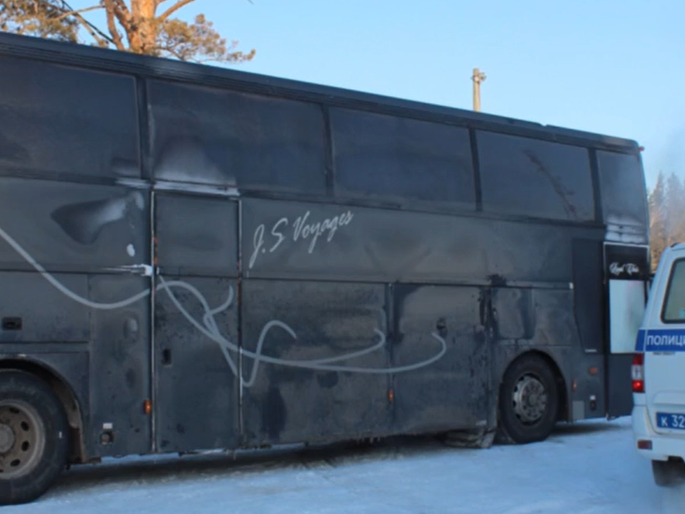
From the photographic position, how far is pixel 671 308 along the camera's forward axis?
28.4 ft

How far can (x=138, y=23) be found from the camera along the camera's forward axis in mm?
23050

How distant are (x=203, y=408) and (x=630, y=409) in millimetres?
6325

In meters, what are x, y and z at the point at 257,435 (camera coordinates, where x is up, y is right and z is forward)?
(-1.68, -0.80, 10.87)

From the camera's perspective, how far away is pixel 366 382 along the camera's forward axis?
11.8 m

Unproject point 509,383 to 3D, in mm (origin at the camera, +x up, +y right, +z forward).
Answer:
(-1482, 1956, 13391)

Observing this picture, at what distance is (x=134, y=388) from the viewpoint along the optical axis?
1010 centimetres

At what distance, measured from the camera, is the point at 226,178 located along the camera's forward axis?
10811 millimetres

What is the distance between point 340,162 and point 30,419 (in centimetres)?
402

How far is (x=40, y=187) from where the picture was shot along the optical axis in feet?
31.7

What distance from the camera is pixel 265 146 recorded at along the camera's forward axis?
1115 centimetres

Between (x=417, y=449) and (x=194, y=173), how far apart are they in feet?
15.1

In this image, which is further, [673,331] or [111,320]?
[111,320]

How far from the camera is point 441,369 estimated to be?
41.2 feet

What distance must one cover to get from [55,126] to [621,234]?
7691 mm

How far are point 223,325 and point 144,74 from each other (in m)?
2.35

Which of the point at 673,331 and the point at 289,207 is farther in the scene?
the point at 289,207

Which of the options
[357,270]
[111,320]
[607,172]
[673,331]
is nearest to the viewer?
[673,331]

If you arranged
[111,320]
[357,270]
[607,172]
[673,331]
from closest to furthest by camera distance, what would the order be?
[673,331] → [111,320] → [357,270] → [607,172]

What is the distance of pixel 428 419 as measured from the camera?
12362mm

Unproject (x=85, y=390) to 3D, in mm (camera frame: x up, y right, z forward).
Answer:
(-1125, -2154, 9838)

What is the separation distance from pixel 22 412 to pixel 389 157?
4.66 meters
